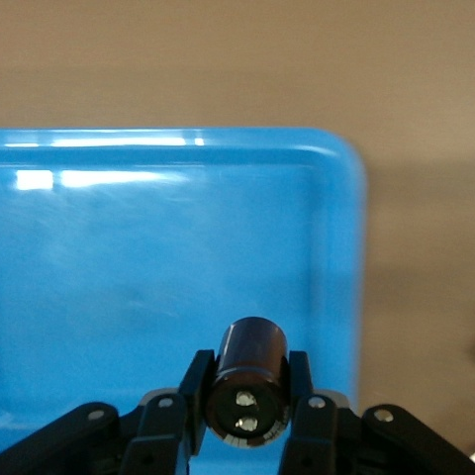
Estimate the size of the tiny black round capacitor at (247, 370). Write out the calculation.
Actual size: about 5.1 cm
Opposite edges: (247, 317), (247, 446)
Size in the image = 446 - 317 = 129 px
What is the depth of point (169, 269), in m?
0.296
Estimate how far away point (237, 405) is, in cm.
12.6
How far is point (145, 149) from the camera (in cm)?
26.0
